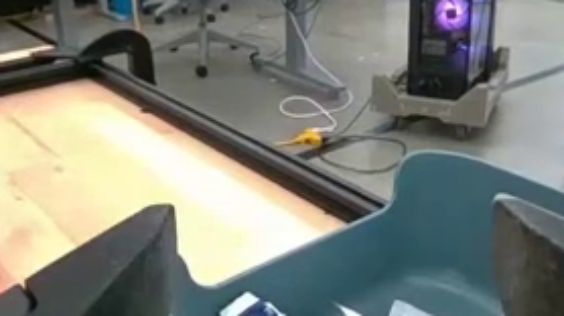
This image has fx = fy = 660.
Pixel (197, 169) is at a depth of 0.552 meters.
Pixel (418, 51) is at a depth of 2.761 meters.
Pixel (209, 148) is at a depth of 0.590 meters.
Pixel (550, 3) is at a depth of 5.037 meters.
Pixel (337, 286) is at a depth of 0.363 meters.
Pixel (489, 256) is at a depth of 0.370 meters.
